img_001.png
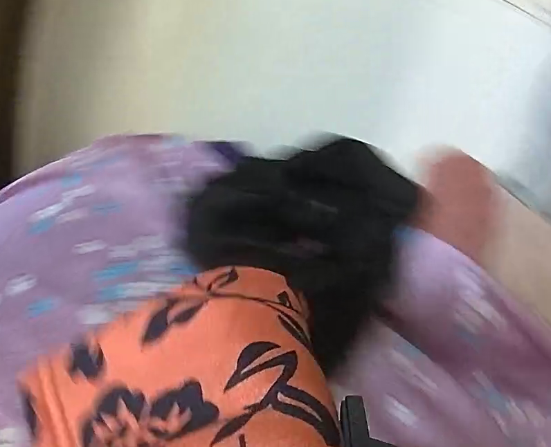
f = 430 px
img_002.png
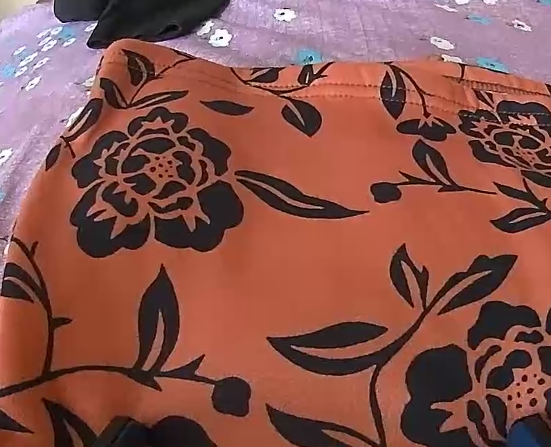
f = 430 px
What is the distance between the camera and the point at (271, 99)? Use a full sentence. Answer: Measured from the camera, the point at (271, 99) is 211 mm away.
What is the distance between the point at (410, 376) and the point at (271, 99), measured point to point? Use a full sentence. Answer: The point at (271, 99) lies at a distance from the point at (410, 376) of about 153 mm.
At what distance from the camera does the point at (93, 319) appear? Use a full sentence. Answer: The distance between the camera and the point at (93, 319) comes out to 124 mm.
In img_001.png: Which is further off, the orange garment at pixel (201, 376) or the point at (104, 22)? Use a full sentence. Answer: Of the orange garment at pixel (201, 376) and the point at (104, 22), the more distant from the viewpoint is the point at (104, 22).
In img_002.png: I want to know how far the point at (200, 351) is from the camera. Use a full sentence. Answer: The point at (200, 351) appears at a camera distance of 118 mm.
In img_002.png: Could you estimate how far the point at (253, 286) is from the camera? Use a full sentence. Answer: The distance between the camera and the point at (253, 286) comes out to 132 mm.
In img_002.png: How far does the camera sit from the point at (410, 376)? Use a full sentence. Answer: From the lens, the point at (410, 376) is about 106 mm away.
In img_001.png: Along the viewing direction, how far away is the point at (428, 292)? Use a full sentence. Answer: From the look of it, the point at (428, 292) is 483 mm from the camera.
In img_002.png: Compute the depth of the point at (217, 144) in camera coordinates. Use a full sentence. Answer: The distance from the camera to the point at (217, 144) is 181 mm.
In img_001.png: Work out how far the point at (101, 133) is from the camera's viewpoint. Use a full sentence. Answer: The point at (101, 133) appears at a camera distance of 939 mm.
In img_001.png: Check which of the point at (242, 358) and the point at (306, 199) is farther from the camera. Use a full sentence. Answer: Of the two, the point at (242, 358) and the point at (306, 199), the farther is the point at (306, 199).
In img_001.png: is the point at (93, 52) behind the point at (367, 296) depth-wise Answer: yep
